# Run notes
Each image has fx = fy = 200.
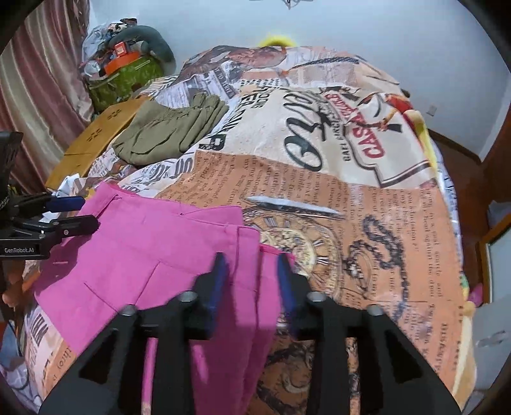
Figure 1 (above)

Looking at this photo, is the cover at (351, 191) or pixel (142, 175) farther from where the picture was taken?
Pixel (142, 175).
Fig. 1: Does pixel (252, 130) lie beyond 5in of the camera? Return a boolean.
True
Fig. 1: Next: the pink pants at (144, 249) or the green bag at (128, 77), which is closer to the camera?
The pink pants.
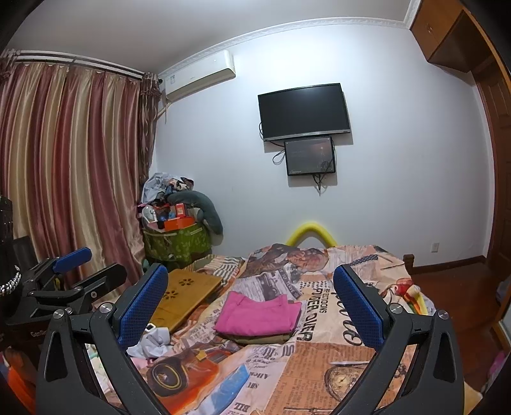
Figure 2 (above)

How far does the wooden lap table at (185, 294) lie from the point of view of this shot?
About 32.7in.
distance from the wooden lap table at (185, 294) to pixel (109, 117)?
About 73.3in.
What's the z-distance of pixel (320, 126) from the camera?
About 54.6in.
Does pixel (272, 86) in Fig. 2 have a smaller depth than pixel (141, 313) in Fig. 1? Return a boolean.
False
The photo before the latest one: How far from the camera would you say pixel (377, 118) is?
About 10.4in.
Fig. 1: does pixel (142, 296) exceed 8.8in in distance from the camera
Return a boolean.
False
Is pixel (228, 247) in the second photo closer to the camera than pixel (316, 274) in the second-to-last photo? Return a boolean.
False
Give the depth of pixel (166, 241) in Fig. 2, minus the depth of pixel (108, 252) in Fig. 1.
60.3in.
